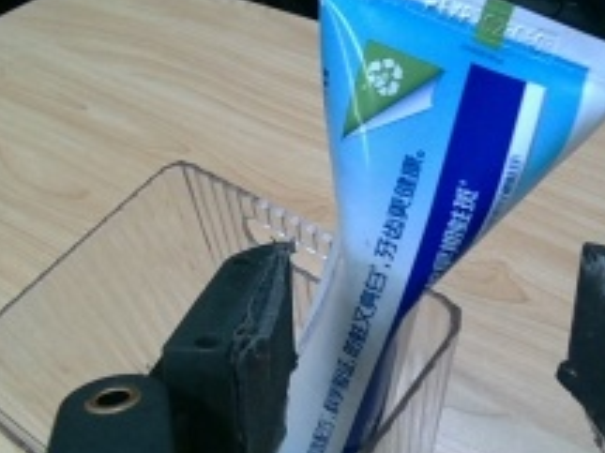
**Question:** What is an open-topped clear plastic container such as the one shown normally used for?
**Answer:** Holding and organising small items

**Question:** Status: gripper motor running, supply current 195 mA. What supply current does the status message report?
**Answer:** 195 mA

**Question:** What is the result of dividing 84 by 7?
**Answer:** Twelve

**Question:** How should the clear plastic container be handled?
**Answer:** It should be gripped gently by its rim, as rigid clear plastic may crack under excessive force.

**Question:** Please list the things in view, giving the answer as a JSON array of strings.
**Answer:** ["blue and white tube", "clear plastic container", "light wood-grain surface", "dark gripper jaws"]

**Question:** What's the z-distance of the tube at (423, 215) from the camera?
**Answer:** The distance from the camera to the tube at (423, 215) is 10.8 cm.

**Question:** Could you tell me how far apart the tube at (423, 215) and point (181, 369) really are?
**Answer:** The actual distance between the tube at (423, 215) and point (181, 369) is close to 5.4 cm.

